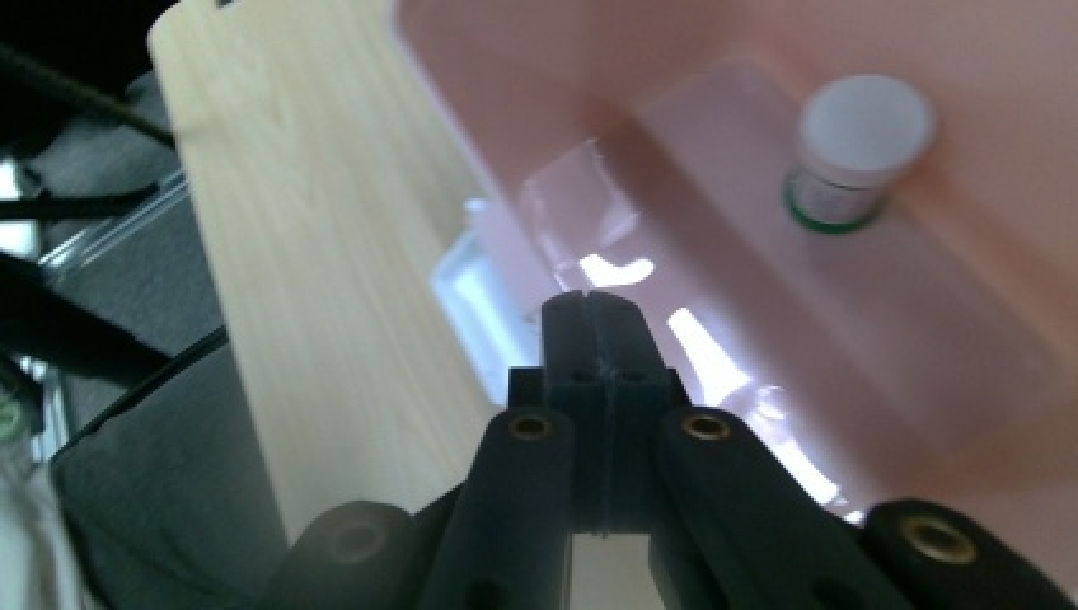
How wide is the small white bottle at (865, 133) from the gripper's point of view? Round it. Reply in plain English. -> Side to side, the width of the small white bottle at (865, 133) is about 4cm.
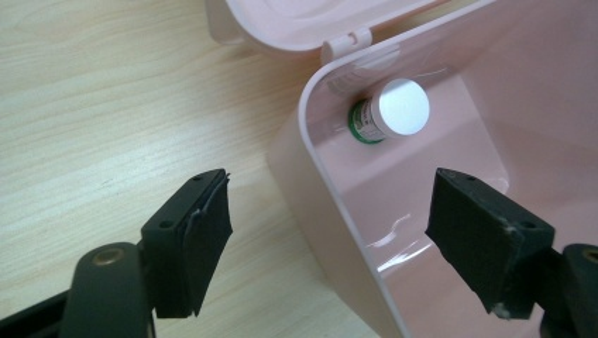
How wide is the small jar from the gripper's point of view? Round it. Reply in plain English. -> Side to side, the width of the small jar is about 3cm.
